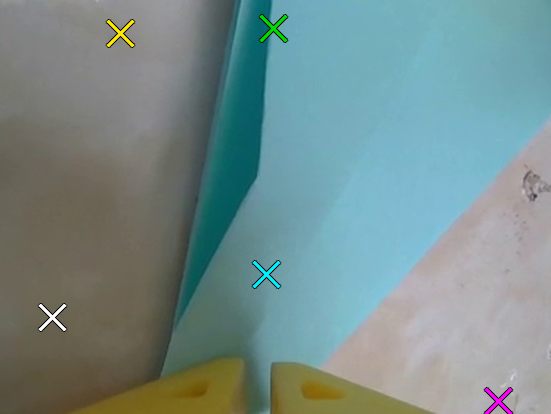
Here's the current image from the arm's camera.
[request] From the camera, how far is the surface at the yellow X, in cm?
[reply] 6.7cm
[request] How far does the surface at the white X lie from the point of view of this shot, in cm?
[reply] 7.3cm
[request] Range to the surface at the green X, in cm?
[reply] 7.8cm
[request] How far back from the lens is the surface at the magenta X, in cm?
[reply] 14.9cm
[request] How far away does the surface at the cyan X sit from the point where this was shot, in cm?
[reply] 9.1cm
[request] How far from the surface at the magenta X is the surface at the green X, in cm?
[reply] 11.6cm
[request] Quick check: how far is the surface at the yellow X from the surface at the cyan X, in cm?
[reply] 4.2cm
